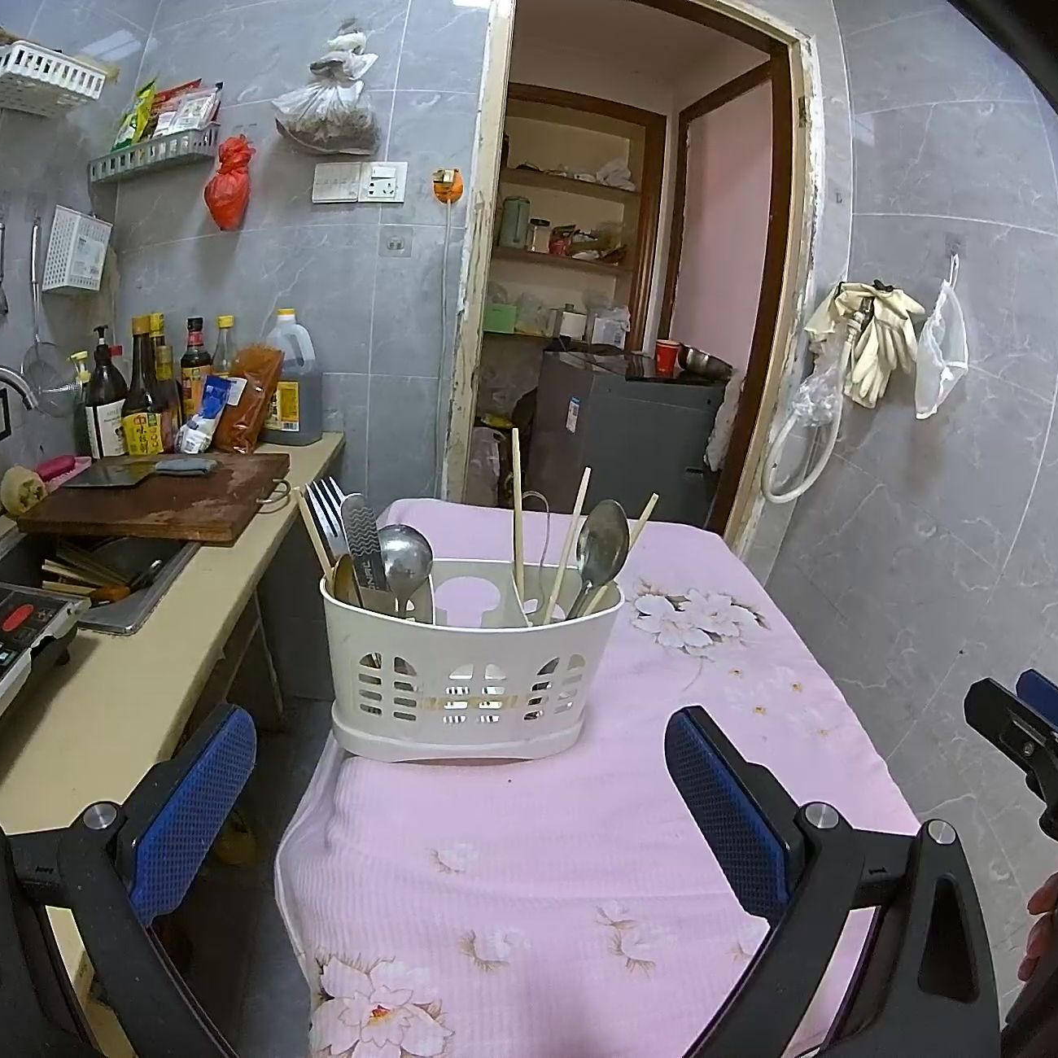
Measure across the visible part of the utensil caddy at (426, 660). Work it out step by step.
True size ≈ 17.3 cm
Edge pixels: (330, 662), (601, 657)
Apparent size = √((601 - 330)² + (662 - 657)²) = 271 px
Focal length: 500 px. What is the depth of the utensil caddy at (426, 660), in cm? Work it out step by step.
Depth = focal length × true size / apparent size = 500 × 17.3 / 271 = 31.9 cm
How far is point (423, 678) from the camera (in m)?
0.291
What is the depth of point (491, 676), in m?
0.294
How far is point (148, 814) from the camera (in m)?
0.066
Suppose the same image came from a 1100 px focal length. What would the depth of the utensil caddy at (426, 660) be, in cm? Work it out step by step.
Depth = focal length × true size / apparent size = 1100 × 17.3 / 271 = 70.2 cm
